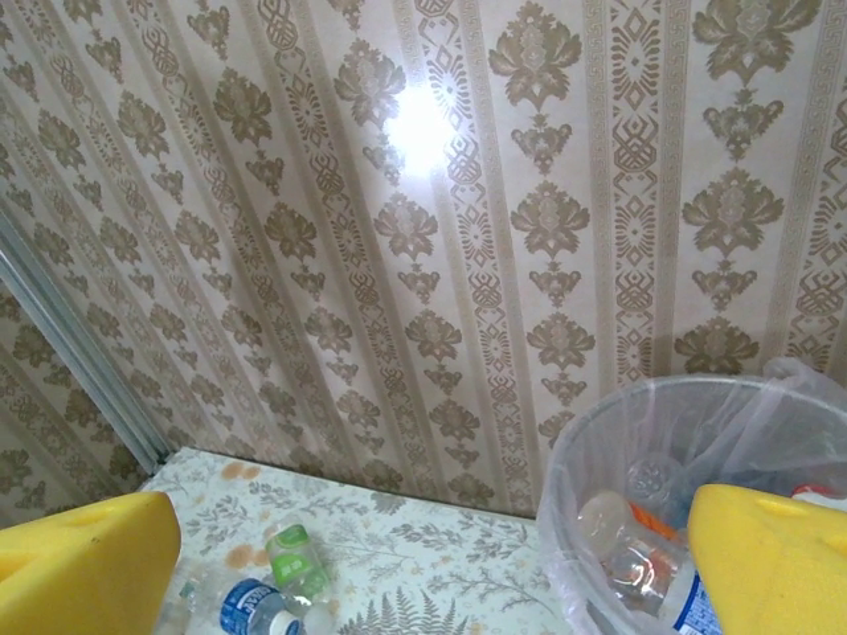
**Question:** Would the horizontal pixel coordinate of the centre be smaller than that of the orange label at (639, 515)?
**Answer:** yes

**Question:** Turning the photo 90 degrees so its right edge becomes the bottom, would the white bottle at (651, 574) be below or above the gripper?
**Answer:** below

